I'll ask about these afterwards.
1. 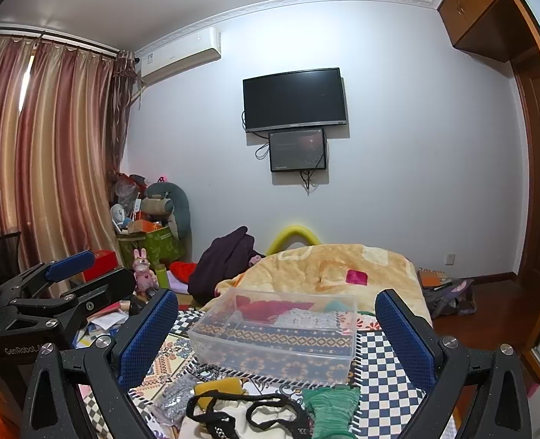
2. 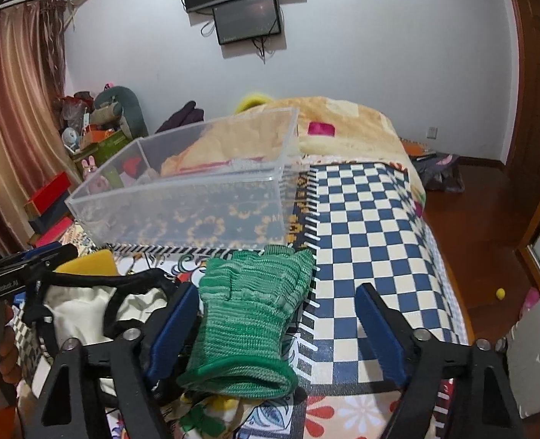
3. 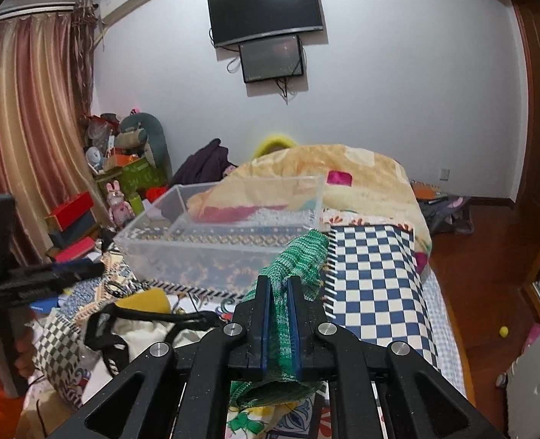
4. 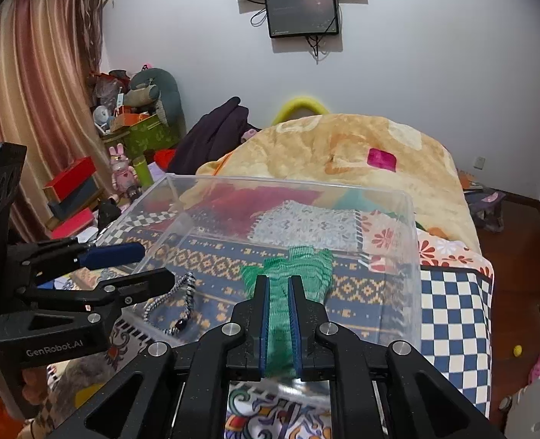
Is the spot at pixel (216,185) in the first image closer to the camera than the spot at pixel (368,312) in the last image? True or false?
False
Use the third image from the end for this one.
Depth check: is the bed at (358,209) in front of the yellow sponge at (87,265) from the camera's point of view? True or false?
False
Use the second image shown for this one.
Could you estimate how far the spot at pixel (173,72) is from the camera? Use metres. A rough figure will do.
About 1.3 m
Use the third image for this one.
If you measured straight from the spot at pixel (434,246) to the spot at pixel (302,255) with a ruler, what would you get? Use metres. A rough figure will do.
About 1.4 m
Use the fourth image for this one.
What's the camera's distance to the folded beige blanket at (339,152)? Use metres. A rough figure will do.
About 0.6 m
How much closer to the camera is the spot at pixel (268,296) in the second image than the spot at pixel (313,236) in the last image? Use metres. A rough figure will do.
0.1 m
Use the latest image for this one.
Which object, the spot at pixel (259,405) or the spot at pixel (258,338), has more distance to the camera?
The spot at pixel (259,405)
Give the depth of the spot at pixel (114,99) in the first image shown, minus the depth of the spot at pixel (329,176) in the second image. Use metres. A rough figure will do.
1.4 m
